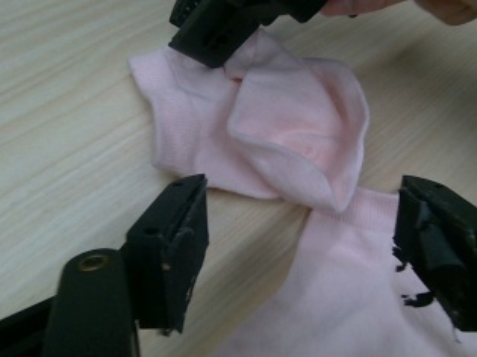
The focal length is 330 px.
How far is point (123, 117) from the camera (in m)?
0.15
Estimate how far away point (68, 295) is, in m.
0.06
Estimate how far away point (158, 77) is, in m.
0.16
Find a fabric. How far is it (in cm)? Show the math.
Pixel: (261, 118)
Endpoints: (143, 93), (363, 133)
Size in the image = sqrt((363 - 143)^2 + (133 - 93)^2) = 224 px
True size: about 10.6 cm
Distance = focal length * true size / size in the image = 330 * 10.6 / 224 = 15.6 cm
